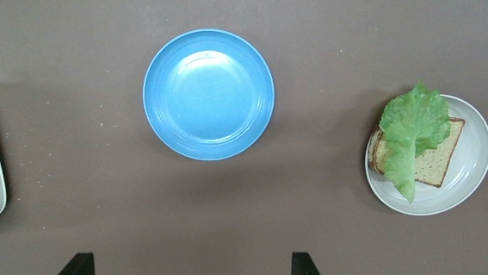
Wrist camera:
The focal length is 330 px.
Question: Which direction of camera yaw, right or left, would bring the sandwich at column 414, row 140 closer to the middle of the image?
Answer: right

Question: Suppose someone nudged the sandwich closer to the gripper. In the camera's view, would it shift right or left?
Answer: left

